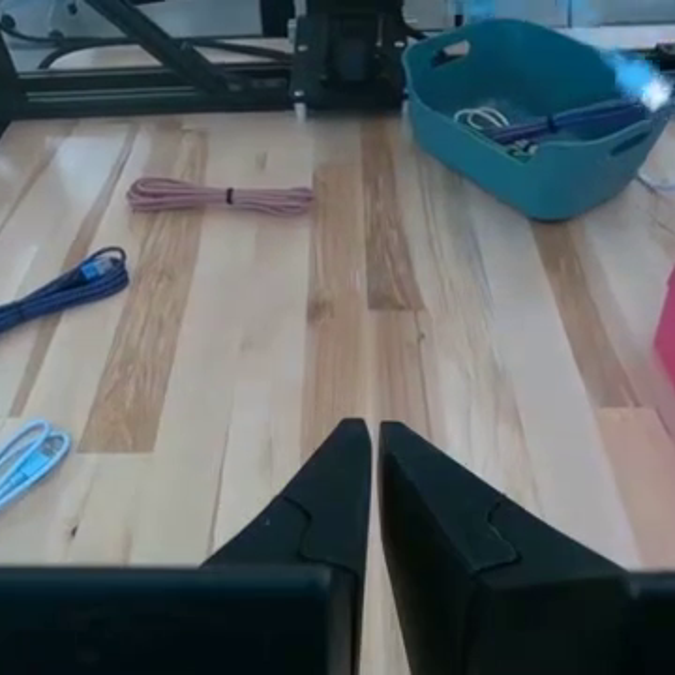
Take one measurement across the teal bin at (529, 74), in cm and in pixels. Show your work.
True size ≈ 21.8 cm
Edges: (417, 43), (632, 177)
Size in the image = √((632 − 417)² + (177 − 43)²) = 253 px
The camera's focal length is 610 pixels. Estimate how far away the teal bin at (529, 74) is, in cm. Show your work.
Distance from the camera = focal length × true size / size in the image = 610 × 21.8 / 253 = 52.6 cm
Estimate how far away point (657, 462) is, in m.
0.344
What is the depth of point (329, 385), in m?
0.390
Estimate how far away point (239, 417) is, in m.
0.377
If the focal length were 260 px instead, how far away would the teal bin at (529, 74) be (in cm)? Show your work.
Distance from the camera = focal length × true size / size in the image = 260 × 21.8 / 253 = 22.4 cm
